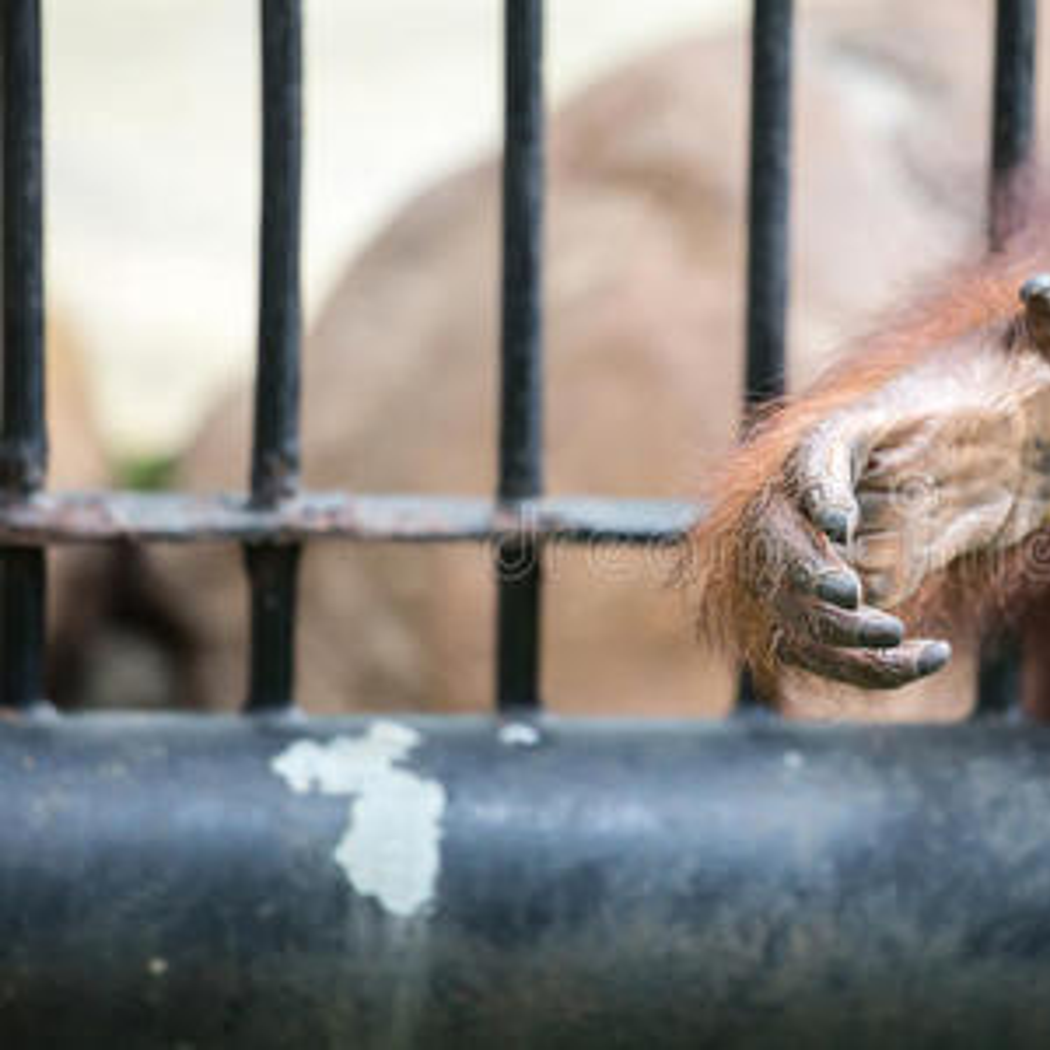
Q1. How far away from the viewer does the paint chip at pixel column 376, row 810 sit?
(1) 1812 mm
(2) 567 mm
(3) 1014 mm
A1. 3

